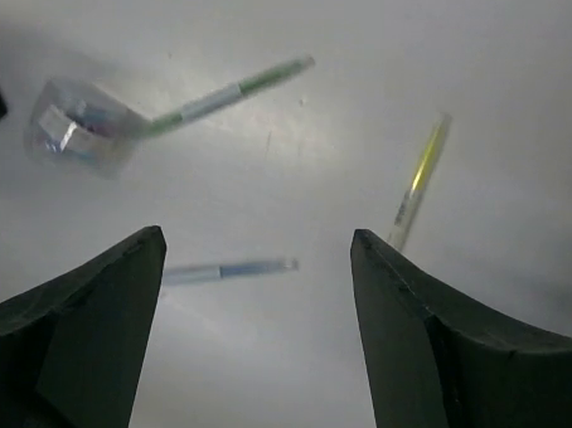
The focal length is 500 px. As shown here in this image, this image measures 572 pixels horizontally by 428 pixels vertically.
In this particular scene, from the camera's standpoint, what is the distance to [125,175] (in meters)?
0.372

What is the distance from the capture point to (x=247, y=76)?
0.347 m

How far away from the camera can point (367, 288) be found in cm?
12.7

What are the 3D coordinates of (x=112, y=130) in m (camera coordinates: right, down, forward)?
(-0.124, -0.060, 0.346)

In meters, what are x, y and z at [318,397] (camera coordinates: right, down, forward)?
(0.022, 0.126, 0.351)

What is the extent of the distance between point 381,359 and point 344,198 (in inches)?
9.11

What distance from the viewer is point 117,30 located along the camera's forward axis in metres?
0.367

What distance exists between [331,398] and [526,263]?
0.156 metres

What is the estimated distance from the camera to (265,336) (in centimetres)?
35.6

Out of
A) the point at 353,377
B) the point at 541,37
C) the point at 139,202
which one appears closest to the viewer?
the point at 541,37

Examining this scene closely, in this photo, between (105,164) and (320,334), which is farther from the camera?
(105,164)

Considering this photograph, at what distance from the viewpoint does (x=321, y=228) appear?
34.3 centimetres

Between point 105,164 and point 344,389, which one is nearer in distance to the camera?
point 344,389

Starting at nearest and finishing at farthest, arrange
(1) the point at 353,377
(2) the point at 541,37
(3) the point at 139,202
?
1. (2) the point at 541,37
2. (1) the point at 353,377
3. (3) the point at 139,202

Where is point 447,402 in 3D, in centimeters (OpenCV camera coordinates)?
(2.2, 2.6, 6.9)

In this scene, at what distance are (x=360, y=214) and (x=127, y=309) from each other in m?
0.237

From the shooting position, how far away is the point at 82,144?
332 millimetres

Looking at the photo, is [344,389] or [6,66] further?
[6,66]

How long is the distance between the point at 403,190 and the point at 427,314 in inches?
9.91

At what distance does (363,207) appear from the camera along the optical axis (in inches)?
13.23

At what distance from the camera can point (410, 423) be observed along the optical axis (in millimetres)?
89

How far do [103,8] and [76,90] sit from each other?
6.7 cm

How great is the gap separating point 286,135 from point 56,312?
272 mm
